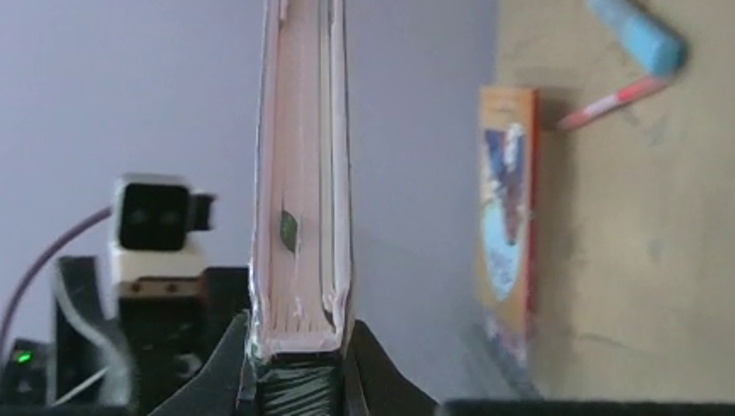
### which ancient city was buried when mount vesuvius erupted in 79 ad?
pompeii was buried by the eruption, along with nearby towns like herculaneum.

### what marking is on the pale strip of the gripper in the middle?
it has a small dark green leaf-shaped mark on it.

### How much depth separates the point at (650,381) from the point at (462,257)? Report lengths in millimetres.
360

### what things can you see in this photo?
a gripper, an orange box or booklet, a red and white pen-like stick, a blue cylinder, a tan surface and some black equipment

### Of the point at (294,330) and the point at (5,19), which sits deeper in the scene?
point at (5,19)

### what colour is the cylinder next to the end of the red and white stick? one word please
blue

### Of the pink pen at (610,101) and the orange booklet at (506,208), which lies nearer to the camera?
pink pen

